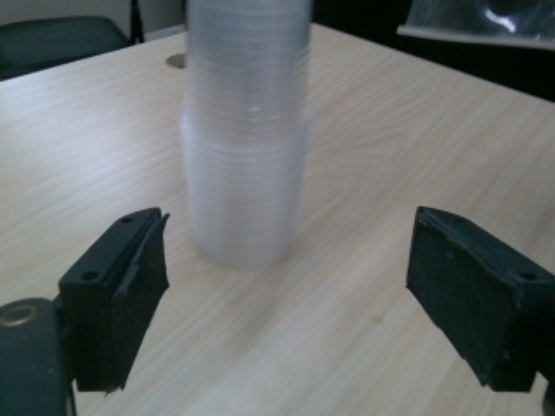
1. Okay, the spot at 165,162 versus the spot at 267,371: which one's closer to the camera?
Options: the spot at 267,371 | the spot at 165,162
the spot at 267,371
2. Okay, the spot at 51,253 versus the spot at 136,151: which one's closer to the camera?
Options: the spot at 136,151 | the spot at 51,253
the spot at 51,253
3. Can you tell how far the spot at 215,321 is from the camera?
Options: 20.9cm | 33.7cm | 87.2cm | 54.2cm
20.9cm
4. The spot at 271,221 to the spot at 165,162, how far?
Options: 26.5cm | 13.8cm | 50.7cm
13.8cm
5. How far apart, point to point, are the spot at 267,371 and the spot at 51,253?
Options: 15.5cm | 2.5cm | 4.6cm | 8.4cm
15.5cm
